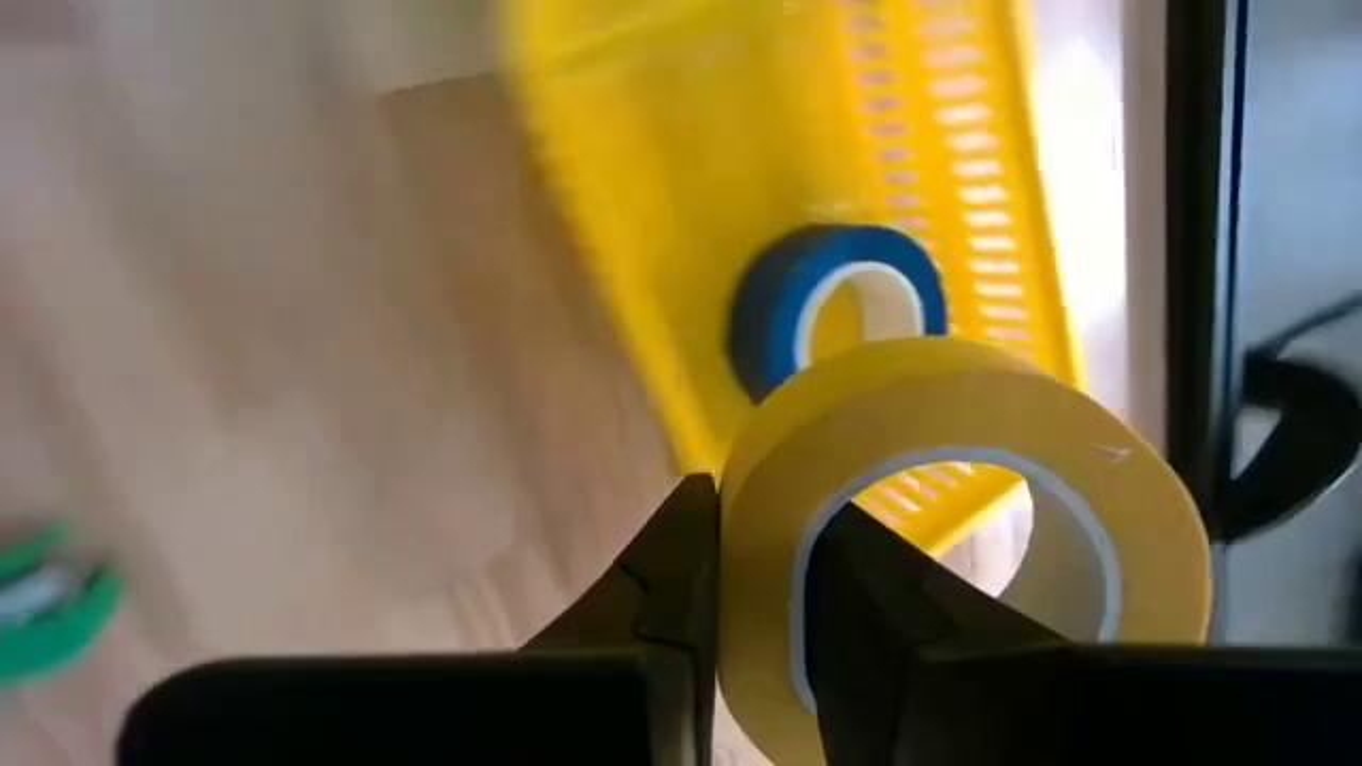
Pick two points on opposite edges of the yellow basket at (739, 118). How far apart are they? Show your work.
Real size: about 11.6 cm
Opposite edges: (582, 240), (1036, 171)
Apparent size = sqrt((1036 - 582)^2 + (240 - 171)^2) = 459 px
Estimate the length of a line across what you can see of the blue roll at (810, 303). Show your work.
Real size: about 6.0 cm
Opposite edges: (731, 332), (931, 259)
Apparent size = sqrt((931 - 731)^2 + (332 - 259)^2) = 213 px
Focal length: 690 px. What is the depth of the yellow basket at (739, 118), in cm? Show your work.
Depth = focal length * real size / apparent size = 690 * 11.6 / 459 = 17.4 cm
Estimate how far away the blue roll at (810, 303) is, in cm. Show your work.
Depth = focal length * real size / apparent size = 690 * 6.0 / 213 = 19.4 cm
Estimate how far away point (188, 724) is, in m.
0.036
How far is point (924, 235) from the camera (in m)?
0.200
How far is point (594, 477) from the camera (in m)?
0.196
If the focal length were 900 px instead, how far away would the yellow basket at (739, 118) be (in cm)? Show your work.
Depth = focal length * real size / apparent size = 900 * 11.6 / 459 = 22.7 cm
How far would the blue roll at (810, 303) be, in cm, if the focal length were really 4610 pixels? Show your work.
Depth = focal length * real size / apparent size = 4610 * 6.0 / 213 = 129.9 cm
